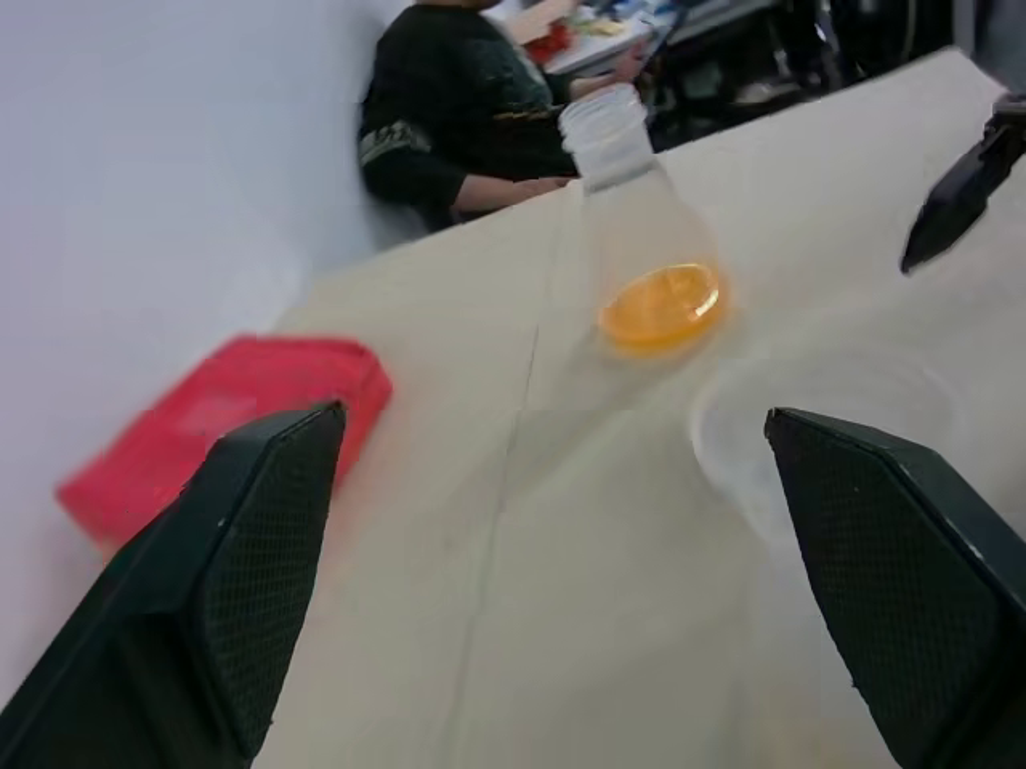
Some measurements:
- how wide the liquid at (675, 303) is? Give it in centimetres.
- about 5.4 centimetres
